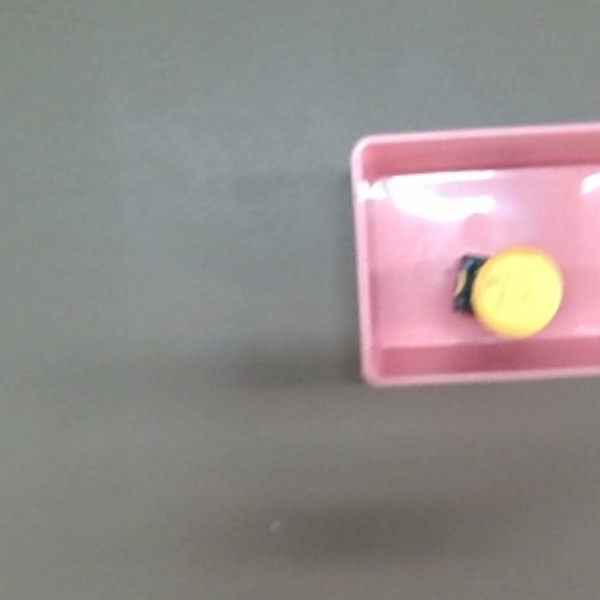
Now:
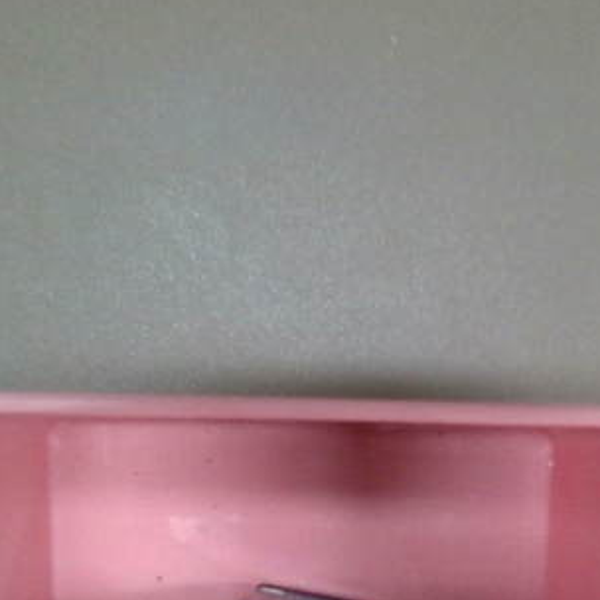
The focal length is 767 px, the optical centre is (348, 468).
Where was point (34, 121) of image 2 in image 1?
[358, 32]
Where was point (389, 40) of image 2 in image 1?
out of view
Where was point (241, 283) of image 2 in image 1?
[458, 105]
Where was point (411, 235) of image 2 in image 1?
[538, 74]
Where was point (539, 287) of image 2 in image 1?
out of view
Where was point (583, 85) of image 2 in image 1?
out of view
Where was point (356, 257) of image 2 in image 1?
[512, 87]
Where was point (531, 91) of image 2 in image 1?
out of view
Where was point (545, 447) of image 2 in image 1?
out of view
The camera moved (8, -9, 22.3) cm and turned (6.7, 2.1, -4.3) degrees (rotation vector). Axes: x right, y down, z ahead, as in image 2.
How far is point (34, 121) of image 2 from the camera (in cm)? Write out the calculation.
Same point in image 1: (358, 32)
Lens distortion: small
Without the rotation = (358, 32) rotated by (-6.7, -2.1, 4.3) degrees = (358, 145)
Parallax in x = 358 - 34 = 324 px
Pixels from centre = 358 - 348 = 10 px
Depth = (focal length * move right - pixels from centre * move ahead) / parallax = (767 * 8 - 10 * 22.3) / 324 = (6136 - 223) / 324 = 5913 / 324 = 18.2 cm
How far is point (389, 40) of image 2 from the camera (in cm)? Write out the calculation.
Same point in image 1: out of view, so can't triangulate
Estimated depth ~ 17.7 cm
